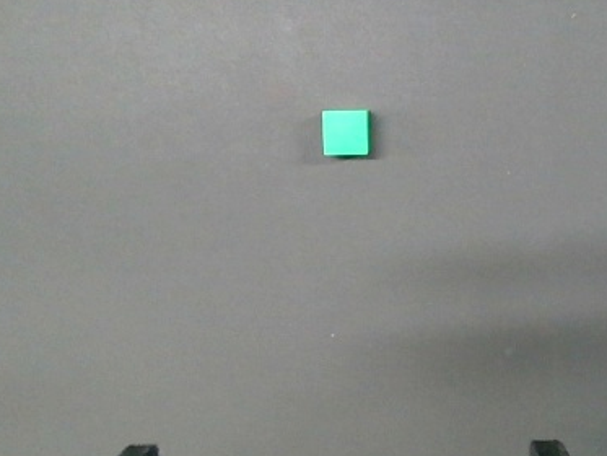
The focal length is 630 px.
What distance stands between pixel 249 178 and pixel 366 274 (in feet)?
0.429

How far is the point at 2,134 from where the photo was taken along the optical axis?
578 millimetres

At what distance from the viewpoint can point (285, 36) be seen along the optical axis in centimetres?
52.8

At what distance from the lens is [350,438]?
1.904 feet

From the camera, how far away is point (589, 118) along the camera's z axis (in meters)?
0.501

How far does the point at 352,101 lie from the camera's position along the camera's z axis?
52.9 centimetres

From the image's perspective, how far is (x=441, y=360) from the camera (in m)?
0.555

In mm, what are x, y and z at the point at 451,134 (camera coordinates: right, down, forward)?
(125, -78, 521)

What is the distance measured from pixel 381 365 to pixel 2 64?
0.413 metres

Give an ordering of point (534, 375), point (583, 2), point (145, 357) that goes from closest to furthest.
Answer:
point (583, 2) → point (534, 375) → point (145, 357)

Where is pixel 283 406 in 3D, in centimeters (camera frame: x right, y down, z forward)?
(-1.7, 16.5, 58.4)

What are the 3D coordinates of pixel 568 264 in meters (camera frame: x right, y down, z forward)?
(0.230, 0.032, 0.524)

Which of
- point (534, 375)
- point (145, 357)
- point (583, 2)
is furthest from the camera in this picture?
point (145, 357)

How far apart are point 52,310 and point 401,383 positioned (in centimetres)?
32.2

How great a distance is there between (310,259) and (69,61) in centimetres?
26.1

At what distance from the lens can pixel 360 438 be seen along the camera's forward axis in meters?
0.579

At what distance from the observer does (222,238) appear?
1.858ft

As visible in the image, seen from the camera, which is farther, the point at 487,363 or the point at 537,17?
the point at 487,363

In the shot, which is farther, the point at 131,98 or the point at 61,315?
the point at 61,315

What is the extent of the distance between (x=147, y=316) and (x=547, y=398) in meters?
0.370

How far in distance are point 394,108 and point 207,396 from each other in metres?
0.311

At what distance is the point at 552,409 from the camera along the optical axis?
54.7 cm
